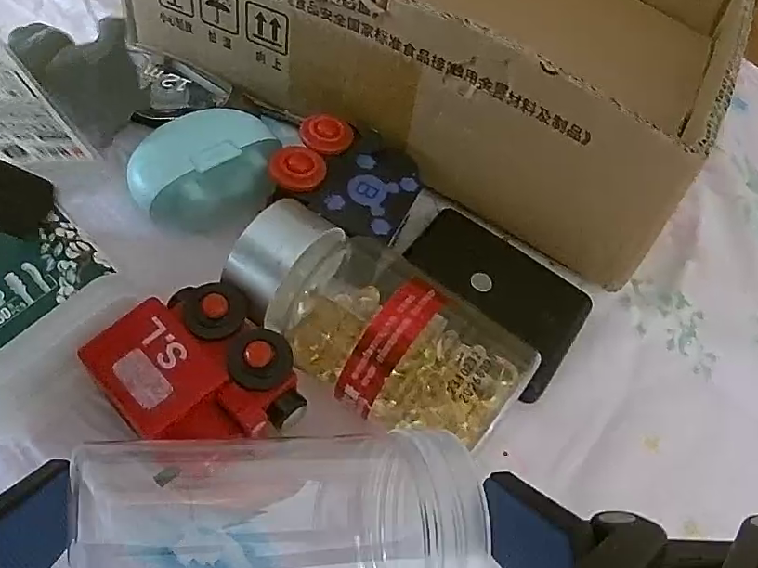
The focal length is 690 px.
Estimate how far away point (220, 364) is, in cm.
19.5
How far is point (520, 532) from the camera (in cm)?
11.5
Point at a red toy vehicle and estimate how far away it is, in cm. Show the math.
Location: (189, 371)
Opposite edges: (130, 426), (263, 328)
Size in the image = sqrt((263 - 130)^2 + (426 - 328)^2) = 165 px
Actual size: about 4.7 cm
Depth = focal length * actual size / size in the image = 690 * 4.7 / 165 = 19.7 cm
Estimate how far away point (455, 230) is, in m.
0.246
